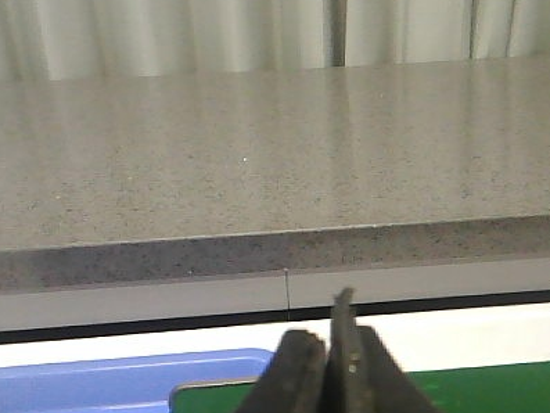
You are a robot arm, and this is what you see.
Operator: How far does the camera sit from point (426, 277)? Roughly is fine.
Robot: 0.63 m.
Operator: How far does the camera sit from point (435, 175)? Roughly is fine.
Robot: 0.71 m.
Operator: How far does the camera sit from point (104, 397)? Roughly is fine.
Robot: 0.54 m.
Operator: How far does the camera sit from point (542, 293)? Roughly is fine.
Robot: 0.64 m.
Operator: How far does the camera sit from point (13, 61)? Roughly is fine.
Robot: 1.22 m.
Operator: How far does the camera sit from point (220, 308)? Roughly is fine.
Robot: 0.64 m.
